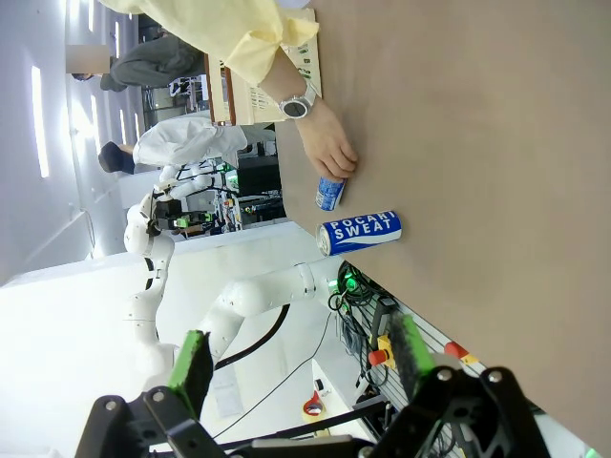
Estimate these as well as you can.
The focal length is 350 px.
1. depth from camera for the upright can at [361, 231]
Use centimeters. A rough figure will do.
Around 51 cm.
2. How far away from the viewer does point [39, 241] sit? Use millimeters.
2222 mm.
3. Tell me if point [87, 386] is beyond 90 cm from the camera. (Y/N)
Y.
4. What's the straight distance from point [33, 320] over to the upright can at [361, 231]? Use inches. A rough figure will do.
Roughly 85 in in a straight line.
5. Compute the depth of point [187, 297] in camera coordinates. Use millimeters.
Approximately 1966 mm.
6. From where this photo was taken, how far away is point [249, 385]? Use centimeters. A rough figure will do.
About 226 cm.
